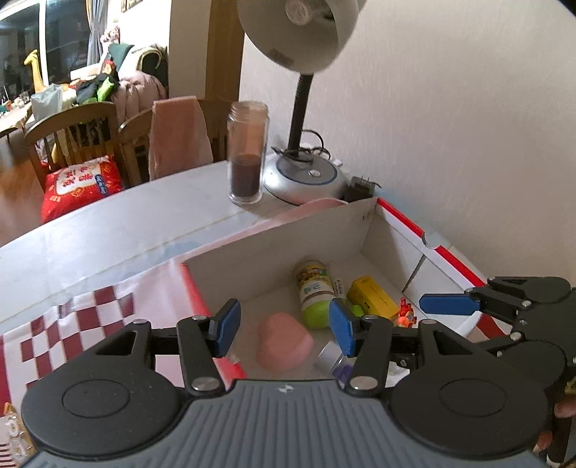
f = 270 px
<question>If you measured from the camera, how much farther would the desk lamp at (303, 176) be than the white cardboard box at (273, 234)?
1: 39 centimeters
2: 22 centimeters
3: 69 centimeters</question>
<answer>2</answer>
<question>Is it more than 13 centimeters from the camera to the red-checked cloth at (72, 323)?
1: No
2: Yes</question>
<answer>2</answer>
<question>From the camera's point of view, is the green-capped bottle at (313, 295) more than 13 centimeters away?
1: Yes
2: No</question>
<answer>1</answer>
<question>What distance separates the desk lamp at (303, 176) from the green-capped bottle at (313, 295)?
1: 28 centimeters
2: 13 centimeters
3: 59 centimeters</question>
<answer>1</answer>
